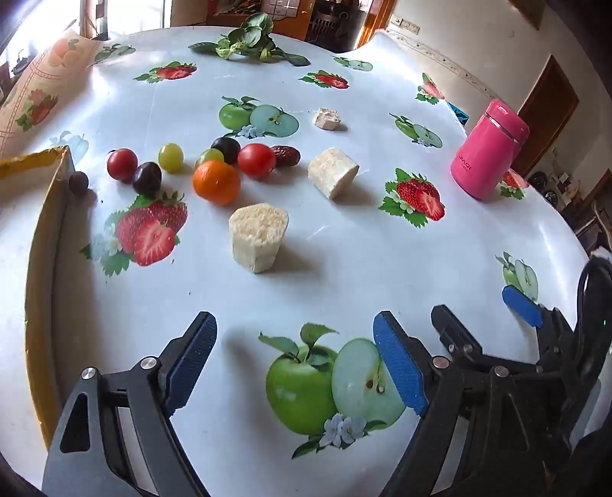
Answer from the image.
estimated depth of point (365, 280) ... 15.6cm
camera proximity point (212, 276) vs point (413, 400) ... point (413, 400)
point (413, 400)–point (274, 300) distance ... 9.7cm
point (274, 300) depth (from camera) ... 14.0cm
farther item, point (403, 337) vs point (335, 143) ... point (335, 143)
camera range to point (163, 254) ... 14.3cm
